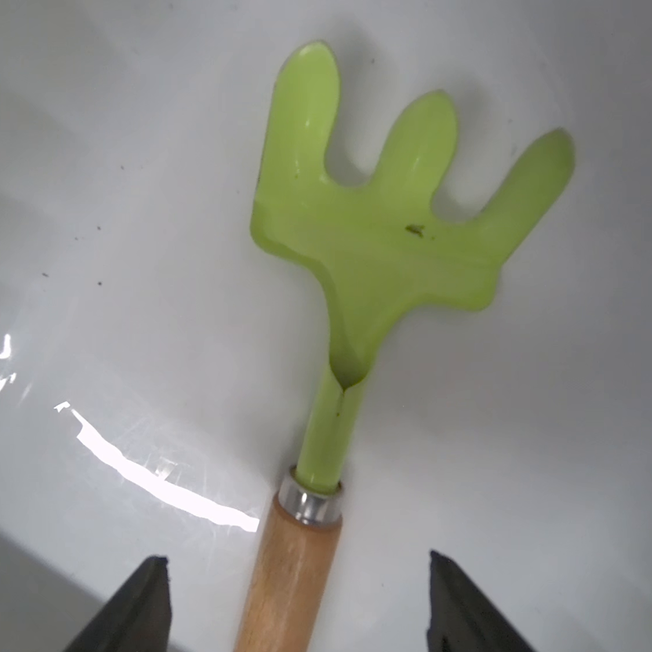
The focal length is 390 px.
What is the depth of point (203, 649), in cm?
14.5
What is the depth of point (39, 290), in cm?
11.2
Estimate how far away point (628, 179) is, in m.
0.113
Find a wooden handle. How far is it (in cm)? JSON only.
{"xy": [297, 546], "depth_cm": 11.6}
